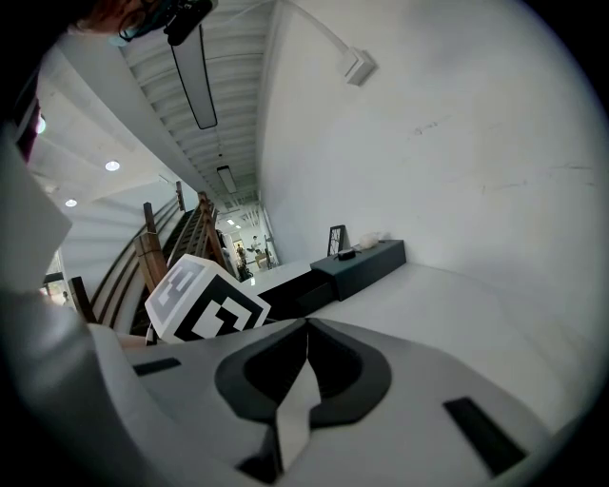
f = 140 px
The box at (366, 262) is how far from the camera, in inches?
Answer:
12.6
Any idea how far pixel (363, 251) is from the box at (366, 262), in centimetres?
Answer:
6.7
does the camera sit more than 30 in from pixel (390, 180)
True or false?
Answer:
False
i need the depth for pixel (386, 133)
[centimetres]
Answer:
28.4
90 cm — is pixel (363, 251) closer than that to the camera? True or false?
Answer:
True
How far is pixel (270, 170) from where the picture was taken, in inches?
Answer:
60.2
